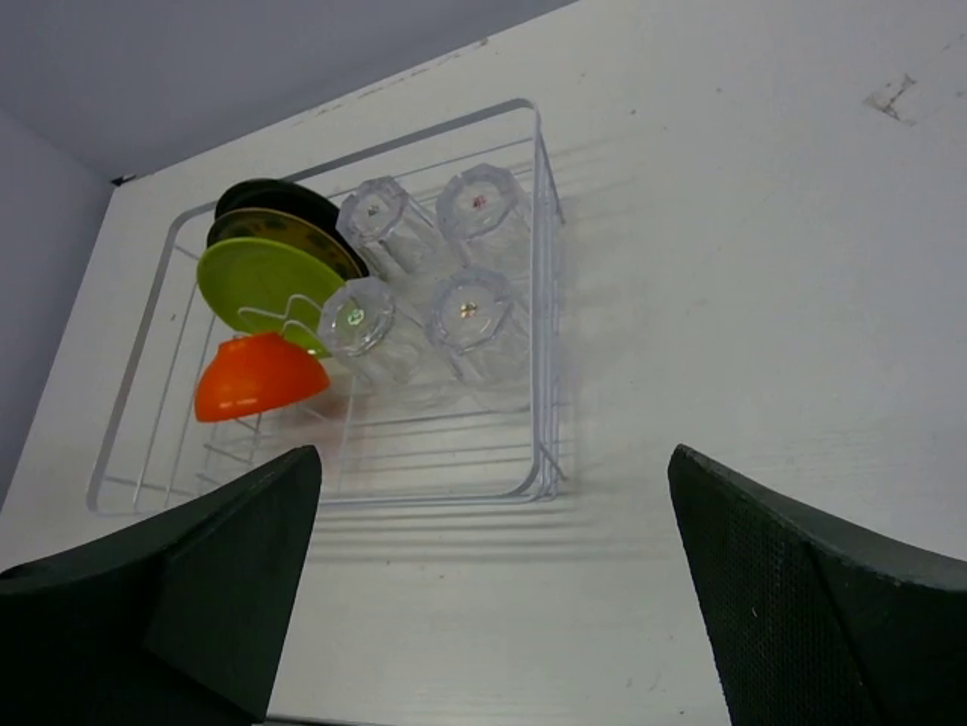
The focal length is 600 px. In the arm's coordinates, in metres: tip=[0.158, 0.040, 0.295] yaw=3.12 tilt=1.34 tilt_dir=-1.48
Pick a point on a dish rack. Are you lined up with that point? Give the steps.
Dish rack: pixel (455, 452)
Spot straight below the gripper: (681, 567)
Offset right in the image ≈ -0.169 m
Offset up in the image ≈ 0.098 m
Image right, in the arm's axes = (cos(yaw), sin(yaw)) = (cos(3.12), sin(3.12)) = (-1.000, 0.022)
Image up, in the arm's axes = (-sin(yaw), cos(yaw)) = (-0.022, -1.000)
Move = offset right × image right + offset up × image up = -0.169 × (-1.000, 0.022) + 0.098 × (-0.022, -1.000) = (0.167, -0.102) m
Target = tip + move = (0.158, 0.040) + (0.167, -0.102) = (0.325, -0.062) m
Distance to move = √(0.167² + (-0.102)²) = 0.196 m
Lined up (within 0.02 m)? 0.196 ≥ 0.02, so no
